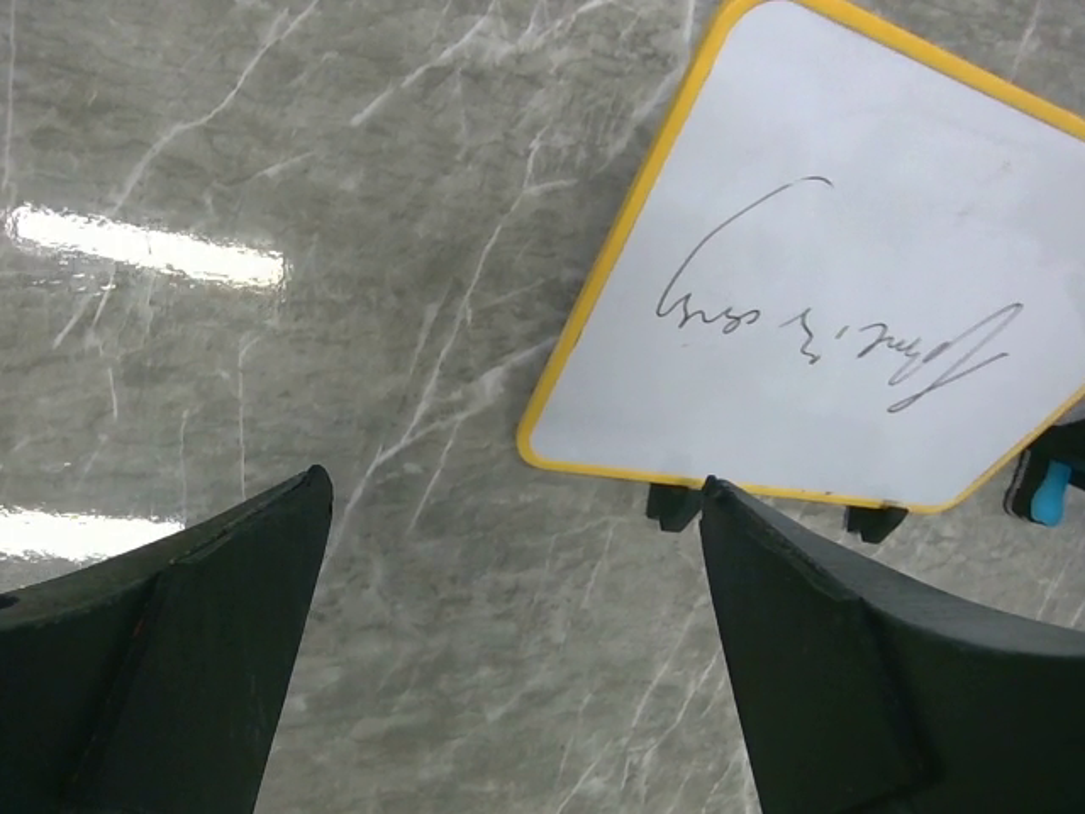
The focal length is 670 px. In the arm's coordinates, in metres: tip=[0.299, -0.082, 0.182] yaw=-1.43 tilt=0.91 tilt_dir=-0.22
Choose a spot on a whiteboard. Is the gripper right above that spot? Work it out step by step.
Whiteboard: pixel (831, 309)
Spot straight below the gripper: (377, 433)
Gap right in the picture ≈ 0.172 m
Gap up in the picture ≈ 0.056 m
Picture right, in the arm's axes = (cos(yaw), sin(yaw)) = (cos(-1.43), sin(-1.43)) = (0.140, -0.990)
Picture up, in the arm's axes = (-sin(yaw), cos(yaw)) = (0.990, 0.140)
Move = gap right × picture right + gap up × picture up = 0.172 × (0.140, -0.990) + 0.056 × (0.990, 0.140) = (0.080, -0.162) m
Goal = tip + move = (0.299, -0.082) + (0.080, -0.162) = (0.379, -0.244) m
Distance to move = √(0.080² + (-0.162)²) = 0.181 m
Lined up (within 0.02 m)? 0.181 ≥ 0.02, so no
